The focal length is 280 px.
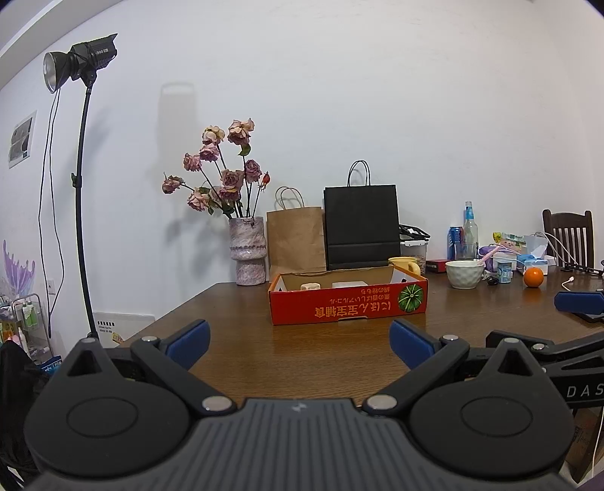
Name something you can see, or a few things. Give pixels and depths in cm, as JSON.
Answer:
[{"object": "red box", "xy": [349, 302], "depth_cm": 54.6}]

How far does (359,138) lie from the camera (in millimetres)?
1027

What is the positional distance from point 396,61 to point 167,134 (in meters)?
1.07

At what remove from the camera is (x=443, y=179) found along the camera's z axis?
1.02 meters

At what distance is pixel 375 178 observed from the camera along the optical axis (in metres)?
1.04

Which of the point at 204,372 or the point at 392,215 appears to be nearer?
the point at 204,372

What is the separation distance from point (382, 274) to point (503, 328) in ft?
1.31

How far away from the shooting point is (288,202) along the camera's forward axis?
106.3cm

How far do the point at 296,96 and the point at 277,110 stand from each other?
10.1 cm

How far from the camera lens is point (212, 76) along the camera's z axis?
1035 mm

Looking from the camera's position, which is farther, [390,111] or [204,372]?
[390,111]

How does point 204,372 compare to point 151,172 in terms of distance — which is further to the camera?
point 151,172

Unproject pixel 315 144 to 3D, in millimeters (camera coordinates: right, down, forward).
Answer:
(54, -419, 1040)

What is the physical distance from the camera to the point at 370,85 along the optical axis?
1.00 metres

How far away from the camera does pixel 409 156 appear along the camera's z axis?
102.1cm

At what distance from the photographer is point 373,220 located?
0.95 meters

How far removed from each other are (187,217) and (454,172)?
1123 millimetres

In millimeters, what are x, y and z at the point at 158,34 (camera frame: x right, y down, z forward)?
(-763, -1162, 1017)
